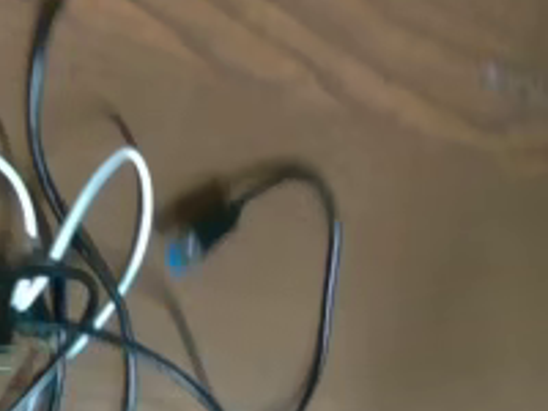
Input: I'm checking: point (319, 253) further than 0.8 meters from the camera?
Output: Nope.
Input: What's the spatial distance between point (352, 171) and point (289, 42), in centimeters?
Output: 9 centimeters.
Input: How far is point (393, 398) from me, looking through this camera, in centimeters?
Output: 55 centimeters.
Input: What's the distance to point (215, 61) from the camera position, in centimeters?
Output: 37 centimeters.
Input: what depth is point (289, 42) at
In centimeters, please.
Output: 40 centimeters.
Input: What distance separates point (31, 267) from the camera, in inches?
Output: 13 inches.
